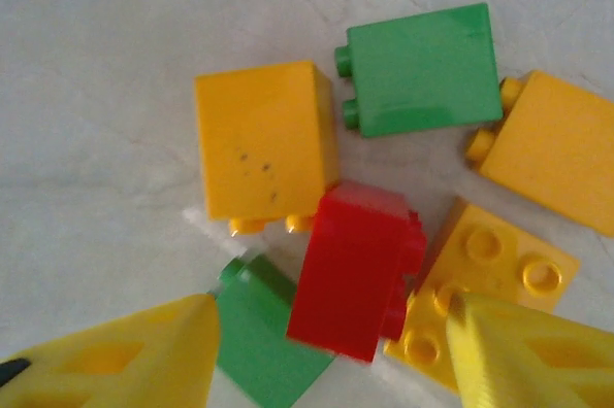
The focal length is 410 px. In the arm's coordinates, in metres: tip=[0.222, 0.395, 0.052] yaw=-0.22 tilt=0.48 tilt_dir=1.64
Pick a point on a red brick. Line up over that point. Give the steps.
Red brick: at (356, 269)
Going straight down, the gripper lands at: (331, 314)
Offset right in the picture ≈ 0.007 m
Offset up in the picture ≈ 0.013 m
Picture right, in the arm's axes = (cos(yaw), sin(yaw)) = (cos(-0.22), sin(-0.22)) = (0.976, -0.218)
Picture up, in the arm's axes = (-sin(yaw), cos(yaw)) = (0.218, 0.976)
Move = offset right × picture right + offset up × picture up = 0.007 × (0.976, -0.218) + 0.013 × (0.218, 0.976) = (0.010, 0.011) m
Target = tip + move = (0.222, 0.395) + (0.010, 0.011) = (0.232, 0.406) m
Distance to move = √(0.010² + 0.011²) = 0.015 m
Already lined up (within 0.02 m)? 0.015 < 0.02, so yes
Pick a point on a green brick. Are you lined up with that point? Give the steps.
Green brick: at (418, 68)
Going straight down, the gripper lands at: (331, 314)
Offset right in the picture ≈ 0.021 m
Offset up in the picture ≈ 0.060 m
Picture right, in the arm's axes = (cos(yaw), sin(yaw)) = (cos(-0.22), sin(-0.22)) = (0.976, -0.218)
Picture up, in the arm's axes = (-sin(yaw), cos(yaw)) = (0.218, 0.976)
Move = offset right × picture right + offset up × picture up = 0.021 × (0.976, -0.218) + 0.060 × (0.218, 0.976) = (0.034, 0.054) m
Target = tip + move = (0.222, 0.395) + (0.034, 0.054) = (0.256, 0.449) m
Distance to move = √(0.034² + 0.054²) = 0.064 m
Lined up (within 0.02 m)? 0.064 ≥ 0.02, so no
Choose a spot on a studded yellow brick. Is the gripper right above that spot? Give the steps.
Studded yellow brick: at (495, 269)
Going straight down, the gripper lands at: (331, 314)
Offset right in the picture ≈ 0.042 m
Offset up in the picture ≈ 0.006 m
Picture right, in the arm's axes = (cos(yaw), sin(yaw)) = (cos(-0.22), sin(-0.22)) = (0.976, -0.218)
Picture up, in the arm's axes = (-sin(yaw), cos(yaw)) = (0.218, 0.976)
Move = offset right × picture right + offset up × picture up = 0.042 × (0.976, -0.218) + 0.006 × (0.218, 0.976) = (0.042, -0.003) m
Target = tip + move = (0.222, 0.395) + (0.042, -0.003) = (0.264, 0.392) m
Distance to move = √(0.042² + (-0.003)²) = 0.042 m
Lined up (within 0.02 m)? 0.042 ≥ 0.02, so no
